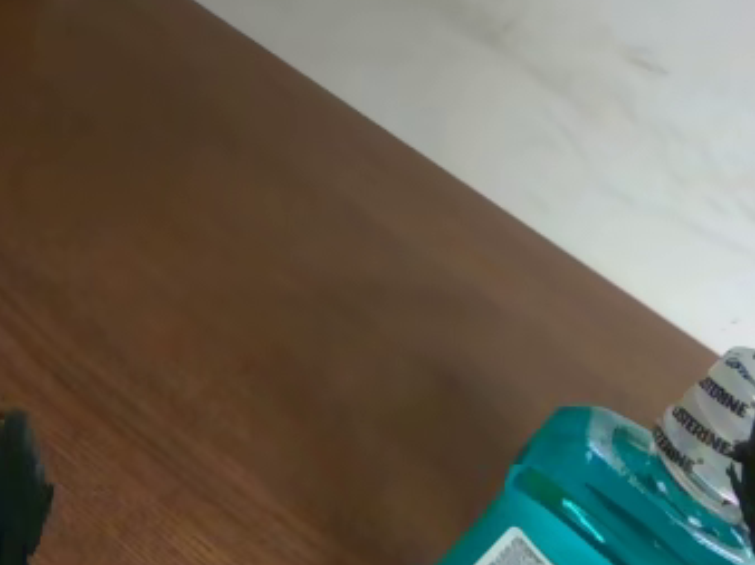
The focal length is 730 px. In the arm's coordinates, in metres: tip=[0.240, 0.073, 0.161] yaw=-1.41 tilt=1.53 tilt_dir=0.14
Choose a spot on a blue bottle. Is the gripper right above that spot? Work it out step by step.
Blue bottle: at (613, 512)
Going straight down, the gripper lands: below the picture
Offset right in the picture ≈ 0.093 m
Offset up in the picture ≈ 0.059 m
Picture right, in the arm's axes = (cos(yaw), sin(yaw)) = (cos(-1.41), sin(-1.41)) = (0.160, -0.987)
Picture up, in the arm's axes = (-sin(yaw), cos(yaw)) = (0.987, 0.160)
Move = offset right · picture right + offset up · picture up = 0.093 · (0.160, -0.987) + 0.059 · (0.987, 0.160) = (0.073, -0.082) m
Target = tip + move = (0.240, 0.073) + (0.073, -0.082) = (0.313, -0.009) m
Length of the move = √(0.073² + (-0.082)²) = 0.110 m
Lined up (within 0.02 m)? 0.110 ≥ 0.02, so no
